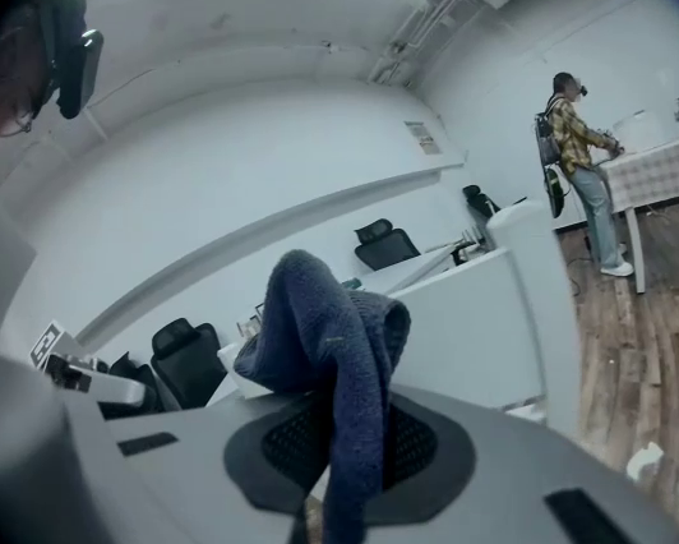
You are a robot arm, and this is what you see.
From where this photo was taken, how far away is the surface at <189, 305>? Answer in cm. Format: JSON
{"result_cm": 121.7}

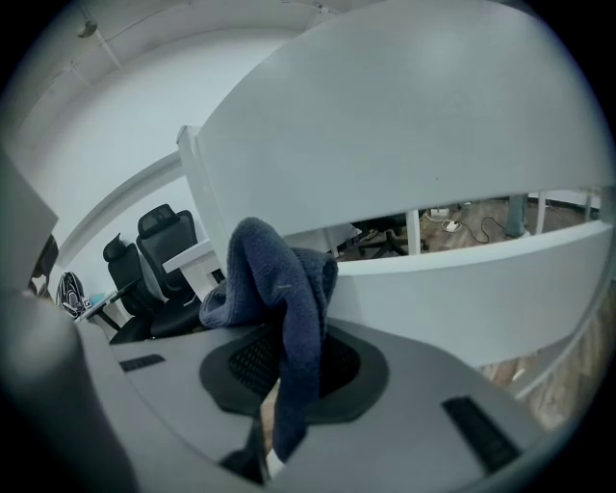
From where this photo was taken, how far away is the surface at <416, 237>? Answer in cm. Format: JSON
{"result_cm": 61.4}

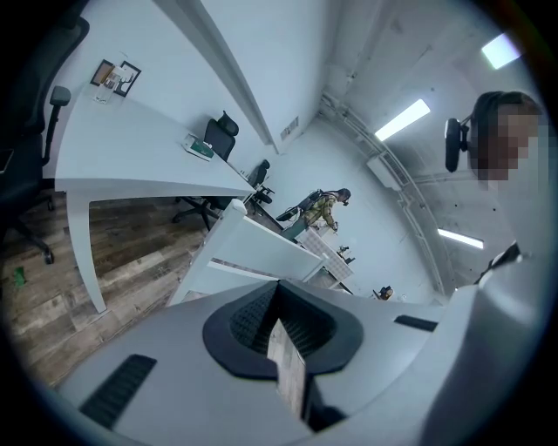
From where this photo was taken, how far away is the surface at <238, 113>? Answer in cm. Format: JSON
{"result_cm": 128.4}

